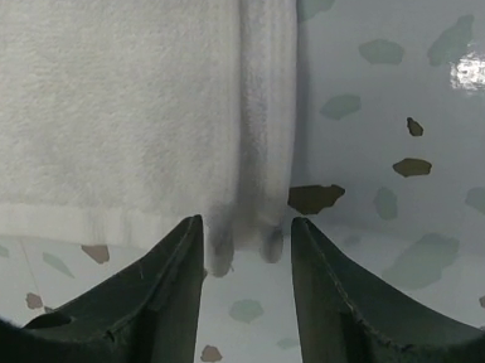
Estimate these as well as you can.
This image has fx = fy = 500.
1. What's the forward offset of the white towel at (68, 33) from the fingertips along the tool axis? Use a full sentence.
In the gripper's forward direction, the gap from the tips to the white towel at (68, 33) measures 4.5 centimetres.
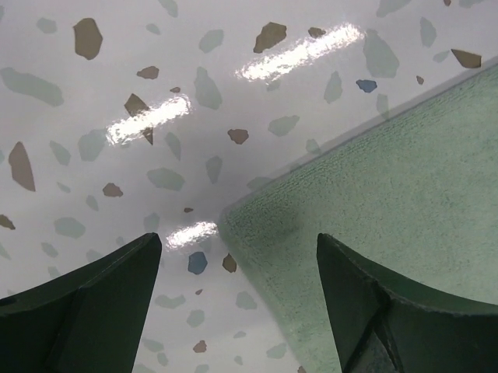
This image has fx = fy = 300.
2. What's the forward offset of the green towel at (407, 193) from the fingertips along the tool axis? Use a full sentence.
In the gripper's forward direction, the gap from the tips to the green towel at (407, 193) measures 3.5 centimetres.
